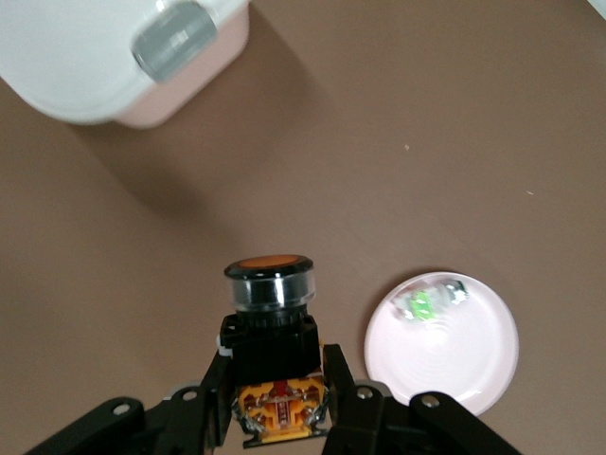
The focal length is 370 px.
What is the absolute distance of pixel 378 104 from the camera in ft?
1.46

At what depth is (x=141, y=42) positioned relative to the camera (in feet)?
0.91

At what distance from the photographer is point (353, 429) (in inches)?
3.62

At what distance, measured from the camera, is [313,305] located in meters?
0.45

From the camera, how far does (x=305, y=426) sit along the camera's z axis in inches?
5.34

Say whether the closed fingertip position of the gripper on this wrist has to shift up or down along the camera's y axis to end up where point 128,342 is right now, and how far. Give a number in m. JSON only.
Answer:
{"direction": "down", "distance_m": 0.076}

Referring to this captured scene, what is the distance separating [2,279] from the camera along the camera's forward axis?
16.83 inches

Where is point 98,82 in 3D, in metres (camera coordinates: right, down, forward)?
(-0.159, -0.112, 0.280)

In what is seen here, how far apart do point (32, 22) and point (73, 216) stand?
0.22 meters

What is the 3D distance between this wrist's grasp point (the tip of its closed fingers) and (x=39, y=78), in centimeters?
28.4

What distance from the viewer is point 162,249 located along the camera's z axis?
1.432 ft

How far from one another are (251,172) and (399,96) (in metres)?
0.20

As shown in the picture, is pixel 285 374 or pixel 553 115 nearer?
pixel 285 374

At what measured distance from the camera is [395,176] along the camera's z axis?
1.472ft

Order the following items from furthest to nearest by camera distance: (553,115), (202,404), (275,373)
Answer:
(553,115)
(275,373)
(202,404)

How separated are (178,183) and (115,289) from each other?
14.7 centimetres

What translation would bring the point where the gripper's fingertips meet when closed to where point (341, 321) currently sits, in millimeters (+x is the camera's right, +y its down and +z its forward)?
(55, 54, 286)

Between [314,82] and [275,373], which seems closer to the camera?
[275,373]

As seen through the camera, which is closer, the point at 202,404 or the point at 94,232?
the point at 202,404

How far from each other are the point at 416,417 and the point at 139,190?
414 millimetres

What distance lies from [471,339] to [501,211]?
165mm

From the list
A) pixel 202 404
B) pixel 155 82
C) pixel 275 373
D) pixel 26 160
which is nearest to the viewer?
pixel 202 404

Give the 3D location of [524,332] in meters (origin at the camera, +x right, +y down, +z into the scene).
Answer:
(0.278, 0.131, 0.462)

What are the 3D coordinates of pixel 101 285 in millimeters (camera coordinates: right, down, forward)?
(-242, 68, 433)

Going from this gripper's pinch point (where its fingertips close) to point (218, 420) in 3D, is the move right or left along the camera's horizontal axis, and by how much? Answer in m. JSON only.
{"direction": "left", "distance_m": 0.019}

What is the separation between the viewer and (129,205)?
17.05 inches

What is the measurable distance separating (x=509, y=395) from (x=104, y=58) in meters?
0.57
